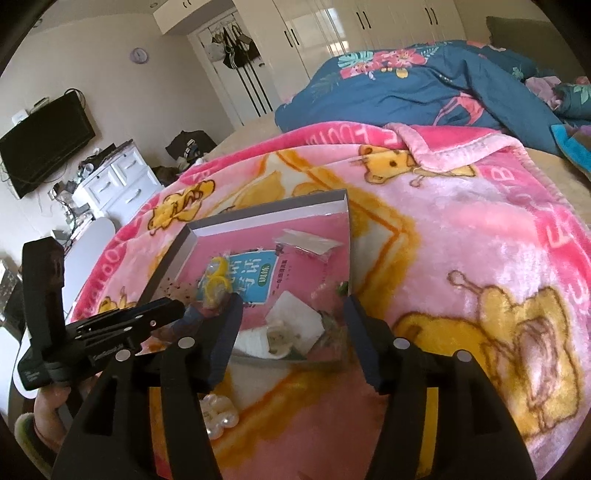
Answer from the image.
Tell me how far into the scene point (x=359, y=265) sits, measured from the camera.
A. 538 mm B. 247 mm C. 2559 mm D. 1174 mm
B. 247 mm
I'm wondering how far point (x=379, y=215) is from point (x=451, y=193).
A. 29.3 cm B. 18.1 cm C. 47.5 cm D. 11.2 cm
D. 11.2 cm
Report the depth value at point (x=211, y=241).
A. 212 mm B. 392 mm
B. 392 mm
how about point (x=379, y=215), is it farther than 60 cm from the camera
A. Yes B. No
B. No
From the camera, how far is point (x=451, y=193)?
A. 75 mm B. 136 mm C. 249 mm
C. 249 mm
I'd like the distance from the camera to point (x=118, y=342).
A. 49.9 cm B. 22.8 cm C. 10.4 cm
C. 10.4 cm
